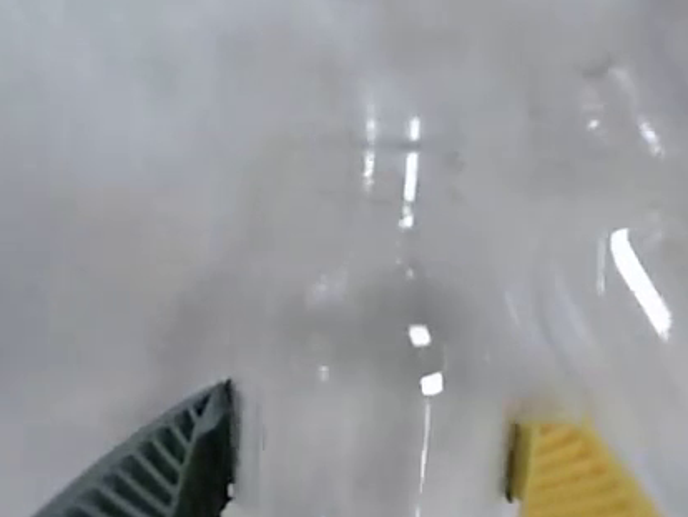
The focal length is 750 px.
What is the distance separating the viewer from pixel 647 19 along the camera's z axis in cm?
12.0

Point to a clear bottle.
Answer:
(371, 441)

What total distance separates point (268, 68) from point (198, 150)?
0.66 inches

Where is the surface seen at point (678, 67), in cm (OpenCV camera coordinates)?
(5.2, -3.0, 12.3)

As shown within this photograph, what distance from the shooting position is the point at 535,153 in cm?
12.8

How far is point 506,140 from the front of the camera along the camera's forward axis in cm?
12.6

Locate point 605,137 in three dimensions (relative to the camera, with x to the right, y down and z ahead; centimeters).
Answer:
(4.3, -2.0, 12.8)

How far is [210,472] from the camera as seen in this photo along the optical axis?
0.112 m

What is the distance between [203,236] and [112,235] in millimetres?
15

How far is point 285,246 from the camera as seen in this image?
12.8 centimetres

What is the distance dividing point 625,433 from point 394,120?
70 mm

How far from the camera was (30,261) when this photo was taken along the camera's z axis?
12.3 centimetres

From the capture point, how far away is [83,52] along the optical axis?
0.373ft

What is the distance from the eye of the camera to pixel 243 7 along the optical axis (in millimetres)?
114

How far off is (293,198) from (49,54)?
44 millimetres
